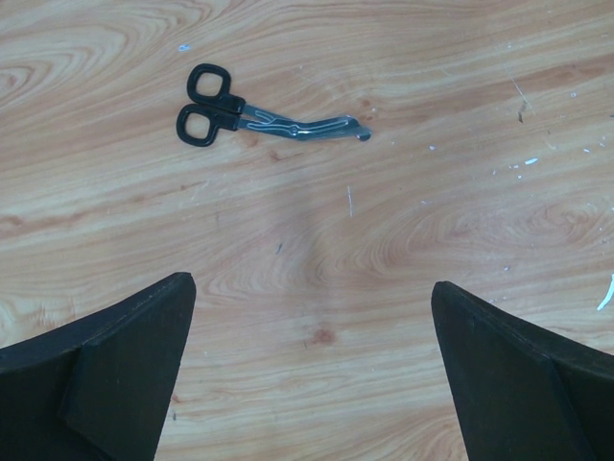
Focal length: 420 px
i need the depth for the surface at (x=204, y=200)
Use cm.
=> 32.3cm.
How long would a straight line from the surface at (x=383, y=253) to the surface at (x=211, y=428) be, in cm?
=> 19.4cm.
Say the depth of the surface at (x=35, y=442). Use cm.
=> 6.7cm.
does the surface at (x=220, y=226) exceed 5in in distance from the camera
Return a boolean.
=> True
